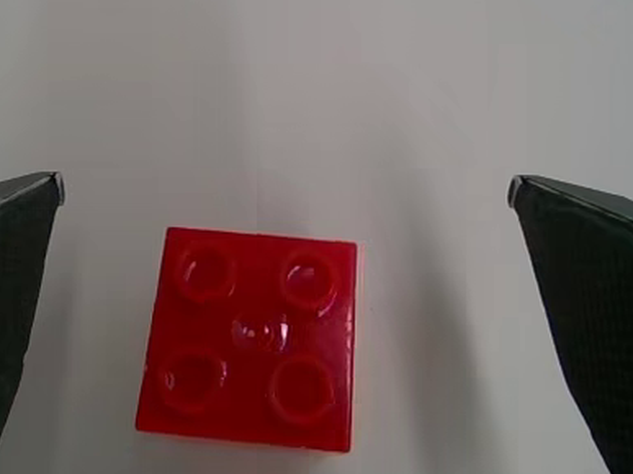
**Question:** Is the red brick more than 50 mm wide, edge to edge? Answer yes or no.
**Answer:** No.

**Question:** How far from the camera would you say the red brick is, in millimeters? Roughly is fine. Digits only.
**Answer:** 93

